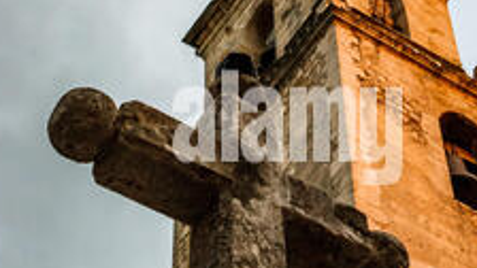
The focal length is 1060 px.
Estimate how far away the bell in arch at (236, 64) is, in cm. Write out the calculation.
Endpoints: (216, 69), (255, 71)
Real size: about 23.3 cm
Apparent size = sqrt((255 - 216)^2 + (71 - 69)^2) = 39 px
Distance from the camera = focal length * real size / apparent size = 1060 * 23.3 / 39 = 633.3 cm
